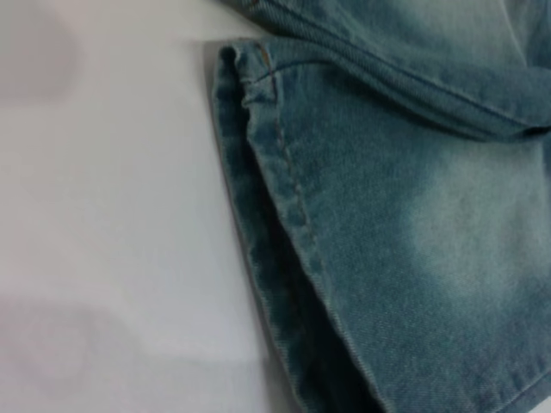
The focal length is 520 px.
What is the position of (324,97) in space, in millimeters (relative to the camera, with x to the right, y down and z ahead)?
(22, -45, 212)

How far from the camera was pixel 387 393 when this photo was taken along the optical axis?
8.26 inches

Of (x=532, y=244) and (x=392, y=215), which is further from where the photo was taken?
(x=532, y=244)

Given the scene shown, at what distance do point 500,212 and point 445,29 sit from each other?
106 millimetres

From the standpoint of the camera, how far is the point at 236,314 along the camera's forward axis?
6.88 inches

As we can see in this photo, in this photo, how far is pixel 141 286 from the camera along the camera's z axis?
155mm

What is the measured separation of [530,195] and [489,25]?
0.108m

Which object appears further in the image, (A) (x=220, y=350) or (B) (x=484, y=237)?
(B) (x=484, y=237)

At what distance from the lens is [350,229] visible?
0.213 m

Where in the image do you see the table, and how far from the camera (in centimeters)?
(112, 215), 15.2 centimeters

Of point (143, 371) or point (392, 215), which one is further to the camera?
point (392, 215)

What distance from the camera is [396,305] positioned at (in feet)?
0.736

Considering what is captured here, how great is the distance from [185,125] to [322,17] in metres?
0.072

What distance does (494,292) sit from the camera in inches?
11.07

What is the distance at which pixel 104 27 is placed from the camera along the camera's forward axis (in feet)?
0.523

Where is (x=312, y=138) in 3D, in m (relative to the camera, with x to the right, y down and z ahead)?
(0.017, -0.027, 0.204)

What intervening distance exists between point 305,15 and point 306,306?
0.355 feet

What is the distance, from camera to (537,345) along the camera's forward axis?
302 millimetres
